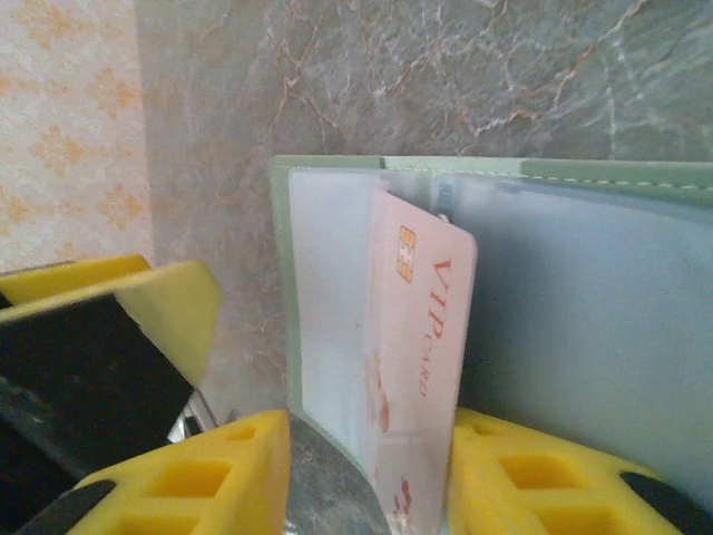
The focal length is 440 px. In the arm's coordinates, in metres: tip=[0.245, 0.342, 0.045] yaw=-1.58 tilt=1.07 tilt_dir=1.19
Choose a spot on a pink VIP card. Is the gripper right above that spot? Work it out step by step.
Pink VIP card: at (421, 272)
Spot straight below the gripper: (407, 414)
Error right in the image ≈ 0.005 m
Error up in the image ≈ 0.033 m
Image right, in the arm's axes = (cos(yaw), sin(yaw)) = (cos(-1.58), sin(-1.58)) = (-0.009, -1.000)
Image up, in the arm's axes = (-sin(yaw), cos(yaw)) = (1.000, -0.009)
Move = error right · image right + error up · image up = 0.005 · (-0.009, -1.000) + 0.033 · (1.000, -0.009) = (0.033, -0.005) m
New position = tip + move = (0.245, 0.342) + (0.033, -0.005) = (0.278, 0.337) m
Distance to move = √(0.033² + (-0.005)²) = 0.033 m
Lined up (within 0.02 m)? 0.033 ≥ 0.02, so no
